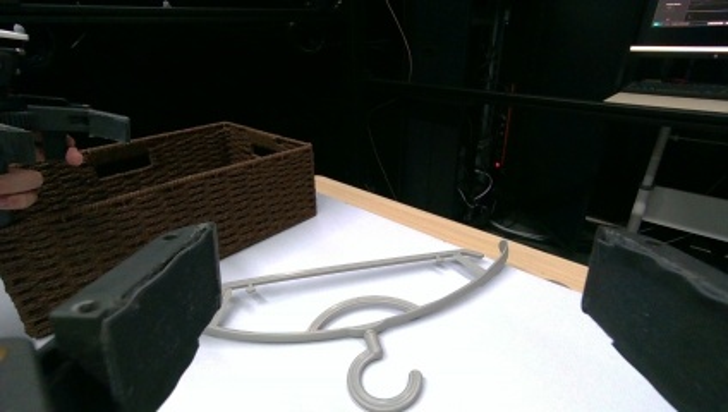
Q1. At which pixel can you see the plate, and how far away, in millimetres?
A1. I can't find the plate in this picture.

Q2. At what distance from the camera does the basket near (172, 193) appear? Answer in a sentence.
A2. Measured from the camera, the basket near (172, 193) is 433 mm away.

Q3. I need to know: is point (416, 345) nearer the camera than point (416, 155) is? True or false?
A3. true

